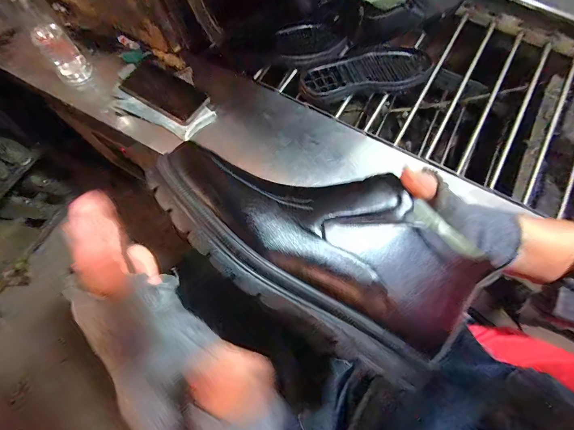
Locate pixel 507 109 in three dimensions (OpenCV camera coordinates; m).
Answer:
(0.589, -0.282, 0.792)

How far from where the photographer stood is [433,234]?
0.248 m

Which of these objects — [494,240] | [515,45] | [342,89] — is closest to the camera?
[494,240]

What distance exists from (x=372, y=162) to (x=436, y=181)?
0.304m

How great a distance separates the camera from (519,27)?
0.667 meters

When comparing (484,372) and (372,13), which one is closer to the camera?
(484,372)

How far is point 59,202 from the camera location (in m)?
1.072

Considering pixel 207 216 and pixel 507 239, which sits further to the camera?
pixel 507 239

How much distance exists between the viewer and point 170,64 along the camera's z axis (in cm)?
57.9

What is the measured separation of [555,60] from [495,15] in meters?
0.172

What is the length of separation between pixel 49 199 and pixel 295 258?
1181 millimetres

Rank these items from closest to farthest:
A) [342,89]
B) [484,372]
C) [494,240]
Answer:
[484,372], [494,240], [342,89]

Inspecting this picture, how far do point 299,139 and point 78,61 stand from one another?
0.454 meters

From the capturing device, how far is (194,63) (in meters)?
0.596

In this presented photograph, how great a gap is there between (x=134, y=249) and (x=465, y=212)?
29.5 cm

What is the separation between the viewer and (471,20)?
28.31 inches

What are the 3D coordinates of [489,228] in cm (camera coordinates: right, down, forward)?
(20.4, 1.4, 29.7)

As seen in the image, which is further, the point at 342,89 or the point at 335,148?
the point at 342,89

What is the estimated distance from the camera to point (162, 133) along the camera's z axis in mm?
542

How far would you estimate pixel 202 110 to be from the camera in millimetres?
553

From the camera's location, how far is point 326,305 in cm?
22.7

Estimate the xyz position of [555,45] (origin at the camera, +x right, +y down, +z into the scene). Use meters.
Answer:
(0.593, -0.376, 0.654)

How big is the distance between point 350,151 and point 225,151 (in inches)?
9.14
